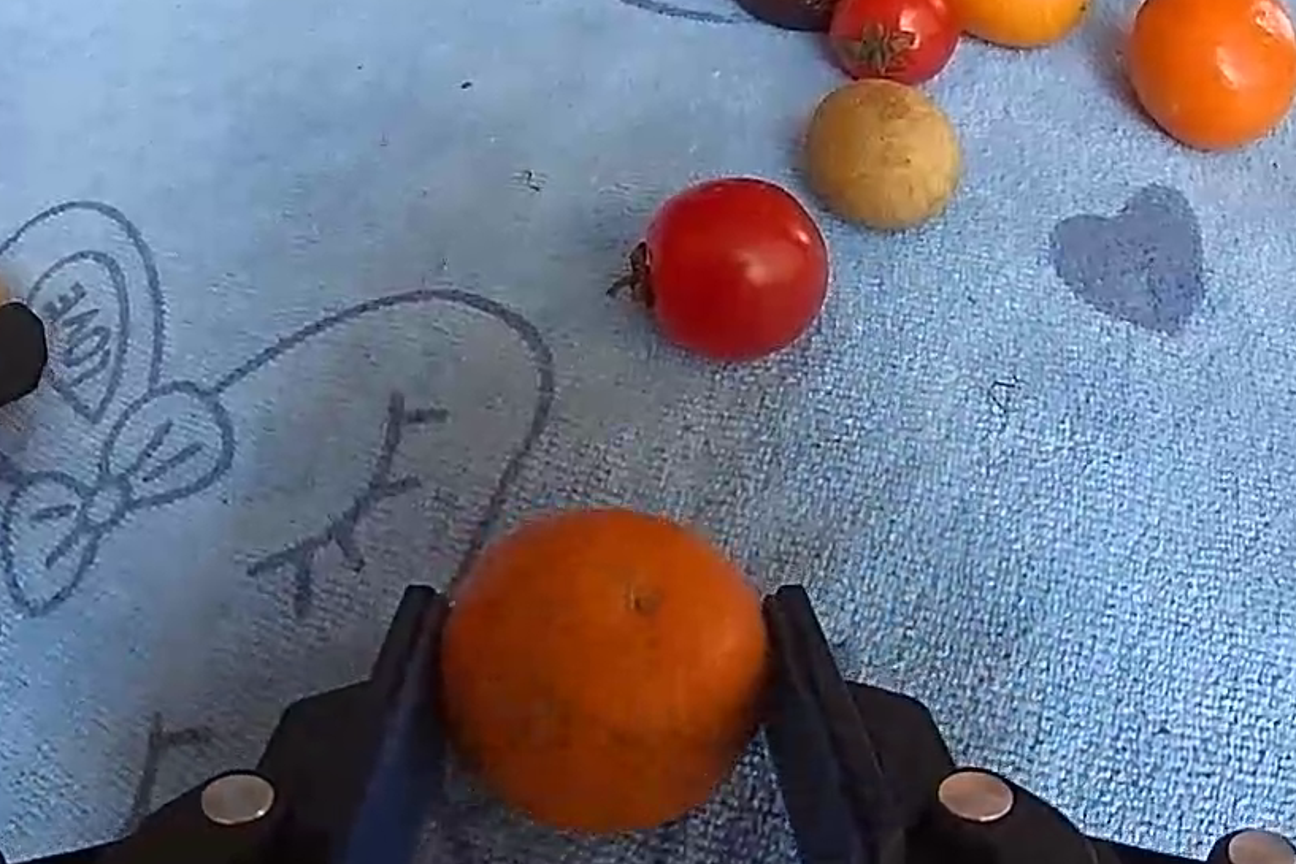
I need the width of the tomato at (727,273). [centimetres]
2.9cm
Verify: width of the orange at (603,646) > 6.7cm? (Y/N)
N
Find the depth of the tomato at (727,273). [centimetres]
14.4cm
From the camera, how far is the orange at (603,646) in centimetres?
10.0cm
